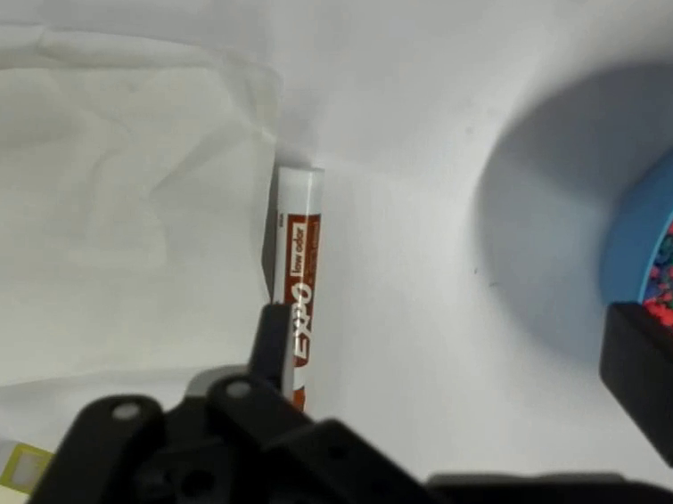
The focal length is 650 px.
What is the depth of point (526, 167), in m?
0.289
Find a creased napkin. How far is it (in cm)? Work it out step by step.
Position in the image: (96, 214)
Endpoints: (83, 33), (100, 374)
Apparent size = √((100 - 83)² + (374 - 33)²) = 341 px
True size ≈ 13.3 cm
Distance from the camera = focal length × true size / apparent size = 650 × 13.3 / 341 = 25.4 cm
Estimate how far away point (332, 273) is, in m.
0.283
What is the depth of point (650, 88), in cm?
29.1
